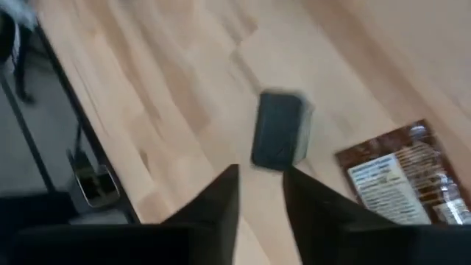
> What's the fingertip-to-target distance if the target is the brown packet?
16.7 cm
